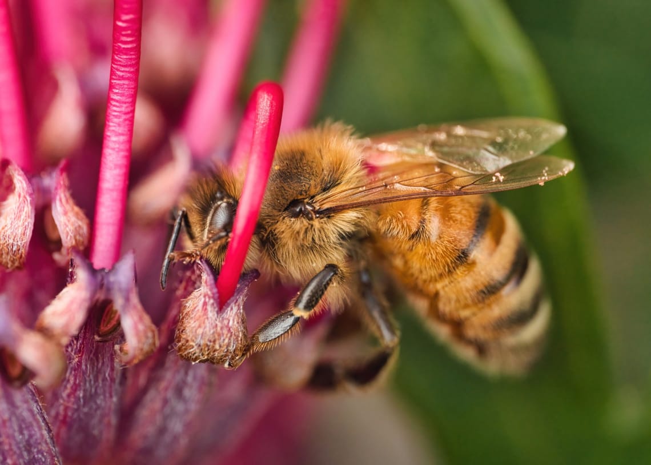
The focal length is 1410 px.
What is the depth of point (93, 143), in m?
0.052
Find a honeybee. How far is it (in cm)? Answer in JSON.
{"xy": [392, 232], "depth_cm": 4.8}
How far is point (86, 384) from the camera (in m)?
0.045
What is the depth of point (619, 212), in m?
0.060
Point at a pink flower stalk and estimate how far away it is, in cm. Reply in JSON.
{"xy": [252, 182], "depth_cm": 4.2}
